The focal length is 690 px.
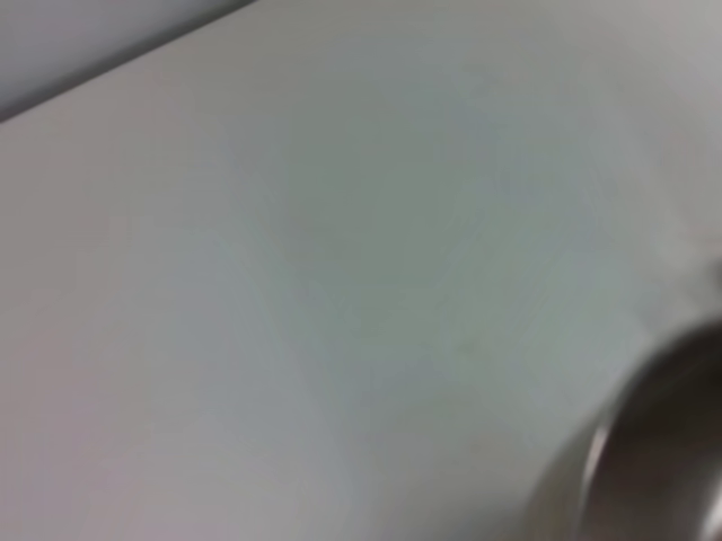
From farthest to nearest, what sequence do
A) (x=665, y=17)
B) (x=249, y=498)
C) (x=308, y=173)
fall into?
1. (x=665, y=17)
2. (x=308, y=173)
3. (x=249, y=498)

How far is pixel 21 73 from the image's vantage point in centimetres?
34.1

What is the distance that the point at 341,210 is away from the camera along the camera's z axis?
0.35 metres

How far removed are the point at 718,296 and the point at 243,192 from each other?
9.89 inches

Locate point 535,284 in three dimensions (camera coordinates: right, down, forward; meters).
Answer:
(0.092, 0.006, 0.350)

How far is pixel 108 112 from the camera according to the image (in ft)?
1.14

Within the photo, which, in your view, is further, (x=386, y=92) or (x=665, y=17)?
(x=665, y=17)

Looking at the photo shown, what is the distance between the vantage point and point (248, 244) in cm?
32.8

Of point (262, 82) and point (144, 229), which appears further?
point (262, 82)

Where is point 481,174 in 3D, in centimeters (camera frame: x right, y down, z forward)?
(7.1, -5.5, 38.2)

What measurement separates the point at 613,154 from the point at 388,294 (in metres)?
0.17

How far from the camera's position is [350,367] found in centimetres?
30.8

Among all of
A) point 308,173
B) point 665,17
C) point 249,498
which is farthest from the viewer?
point 665,17

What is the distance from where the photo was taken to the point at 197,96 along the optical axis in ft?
1.21

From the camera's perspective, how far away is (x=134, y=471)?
264 millimetres

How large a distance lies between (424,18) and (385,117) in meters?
0.09

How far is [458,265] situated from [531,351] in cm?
5.5

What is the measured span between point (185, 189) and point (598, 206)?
222 mm

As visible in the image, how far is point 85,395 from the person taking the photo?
0.902 feet

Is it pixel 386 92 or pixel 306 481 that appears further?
pixel 386 92

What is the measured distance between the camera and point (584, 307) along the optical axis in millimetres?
347

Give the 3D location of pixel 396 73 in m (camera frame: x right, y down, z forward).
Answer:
(0.026, -0.119, 0.409)

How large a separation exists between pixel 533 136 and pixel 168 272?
0.22m
